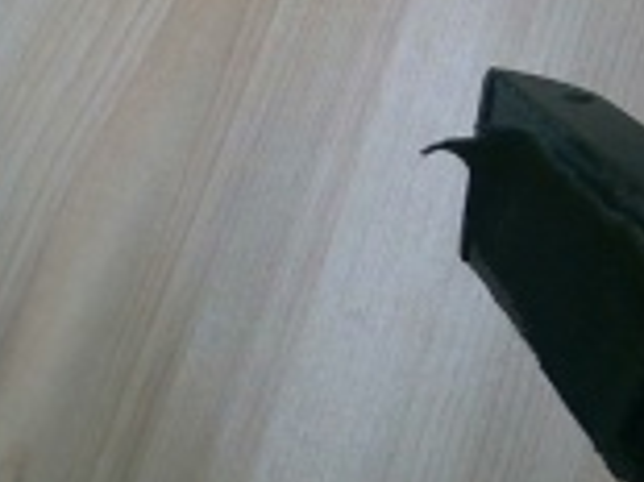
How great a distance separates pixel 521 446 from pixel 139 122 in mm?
100

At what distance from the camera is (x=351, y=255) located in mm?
190

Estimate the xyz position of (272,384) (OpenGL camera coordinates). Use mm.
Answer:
(-11, -28, -182)

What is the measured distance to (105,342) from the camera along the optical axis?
0.174 m

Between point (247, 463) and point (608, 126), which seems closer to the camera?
point (608, 126)

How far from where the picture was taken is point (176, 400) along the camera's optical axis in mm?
176

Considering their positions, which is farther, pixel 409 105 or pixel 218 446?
pixel 409 105

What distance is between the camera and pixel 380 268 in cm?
19.1

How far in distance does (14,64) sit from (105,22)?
21 millimetres

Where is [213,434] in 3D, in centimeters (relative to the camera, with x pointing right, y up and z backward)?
(-2.1, -3.7, -17.7)

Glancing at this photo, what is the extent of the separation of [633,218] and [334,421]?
11.1 centimetres

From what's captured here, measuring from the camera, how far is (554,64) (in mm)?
209

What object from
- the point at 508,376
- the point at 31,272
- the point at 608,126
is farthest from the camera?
the point at 508,376

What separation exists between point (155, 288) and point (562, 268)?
4.00 inches

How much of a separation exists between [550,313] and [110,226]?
0.104 meters

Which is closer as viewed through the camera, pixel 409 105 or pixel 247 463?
pixel 247 463

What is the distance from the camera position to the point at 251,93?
0.189m

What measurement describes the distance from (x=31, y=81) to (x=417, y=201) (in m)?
0.084

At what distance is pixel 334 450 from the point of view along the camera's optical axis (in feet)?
0.601

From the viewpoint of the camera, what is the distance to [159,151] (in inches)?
7.17

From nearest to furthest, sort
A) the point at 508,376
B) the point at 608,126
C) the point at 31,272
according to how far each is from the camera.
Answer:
the point at 608,126 → the point at 31,272 → the point at 508,376

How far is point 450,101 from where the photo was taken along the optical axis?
20.1 centimetres

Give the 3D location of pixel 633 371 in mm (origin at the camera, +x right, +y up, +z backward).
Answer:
(26, -11, -84)
